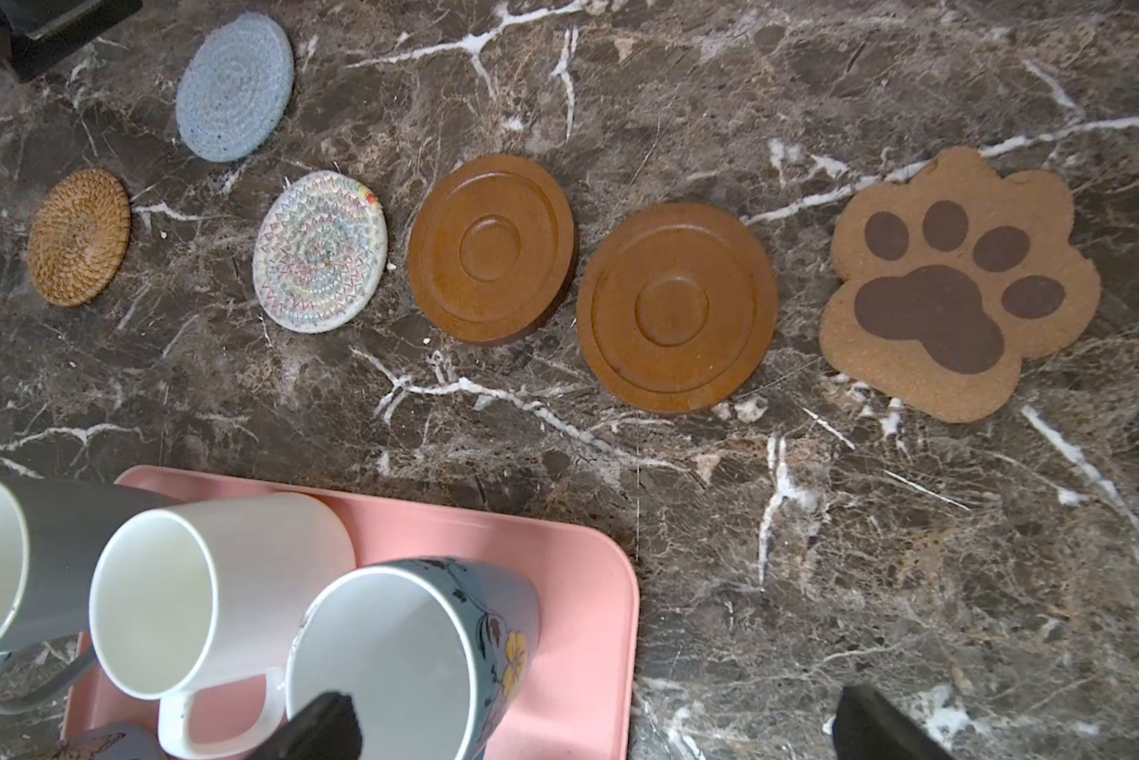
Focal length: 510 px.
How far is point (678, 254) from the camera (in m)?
0.277
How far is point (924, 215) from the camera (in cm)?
25.2
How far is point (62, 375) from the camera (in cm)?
39.6
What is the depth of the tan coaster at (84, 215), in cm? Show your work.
Real span ≈ 10.7 cm
Edge pixels: (56, 304), (101, 169)
Apparent span = √((101 - 56)² + (304 - 169)²) = 142 px
Distance = focal length · real span / apparent span = 510 · 10.7 / 142 = 38.4 cm
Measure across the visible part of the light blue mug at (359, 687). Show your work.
Real span ≈ 8.4 cm
Edge pixels: (289, 658), (487, 741)
Apparent span = √((487 - 289)² + (741 - 658)²) = 215 px
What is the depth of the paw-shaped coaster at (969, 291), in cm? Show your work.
Real span ≈ 11.6 cm
Edge pixels: (921, 410), (995, 172)
Apparent span = √((995 - 921)² + (410 - 172)²) = 249 px
Distance = focal length · real span / apparent span = 510 · 11.6 / 249 = 23.8 cm
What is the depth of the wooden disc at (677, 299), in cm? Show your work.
Real span ≈ 10.9 cm
Edge pixels: (677, 203), (677, 412)
Apparent span = 412 - 203 = 209 px
Distance = focal length · real span / apparent span = 510 · 10.9 / 209 = 26.6 cm
